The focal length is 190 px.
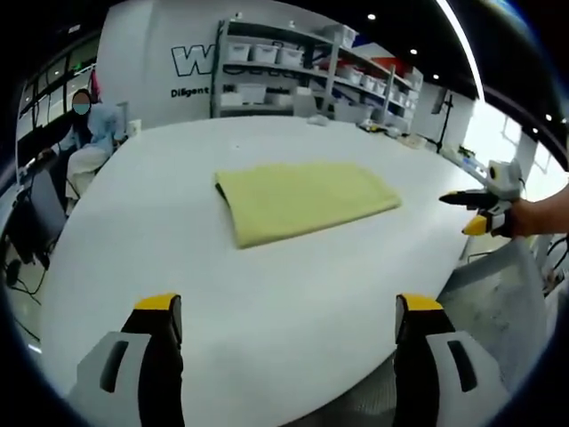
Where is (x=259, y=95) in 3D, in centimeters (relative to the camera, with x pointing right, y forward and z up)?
(-36.9, 206.3, 149.3)

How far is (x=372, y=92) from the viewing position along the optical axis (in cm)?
257.6

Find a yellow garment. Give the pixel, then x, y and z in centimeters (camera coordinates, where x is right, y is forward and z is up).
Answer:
(301,200), at (2.4, 33.4, 2.1)

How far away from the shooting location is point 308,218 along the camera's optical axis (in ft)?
0.978

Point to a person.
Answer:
[89, 133]

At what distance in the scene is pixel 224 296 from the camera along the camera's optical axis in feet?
0.583

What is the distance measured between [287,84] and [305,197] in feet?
9.475

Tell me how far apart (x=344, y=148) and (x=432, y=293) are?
60.9cm

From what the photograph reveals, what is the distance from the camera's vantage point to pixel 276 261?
0.225 metres

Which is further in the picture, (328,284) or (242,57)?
(242,57)

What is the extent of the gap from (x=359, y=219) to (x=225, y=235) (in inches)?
8.92

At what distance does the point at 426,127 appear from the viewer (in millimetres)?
3780

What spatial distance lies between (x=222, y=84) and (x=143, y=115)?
1153 mm

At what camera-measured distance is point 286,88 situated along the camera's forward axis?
8.182 ft

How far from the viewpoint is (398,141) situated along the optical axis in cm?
118.2

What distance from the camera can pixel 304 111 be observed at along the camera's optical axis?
210.1 centimetres

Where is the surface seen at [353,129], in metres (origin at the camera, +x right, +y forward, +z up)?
(0.449, 1.153, 0.570)

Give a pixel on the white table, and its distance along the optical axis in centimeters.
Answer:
(268,293), 19.0 centimeters

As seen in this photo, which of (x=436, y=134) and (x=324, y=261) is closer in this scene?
(x=324, y=261)

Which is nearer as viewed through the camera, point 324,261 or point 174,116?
point 324,261
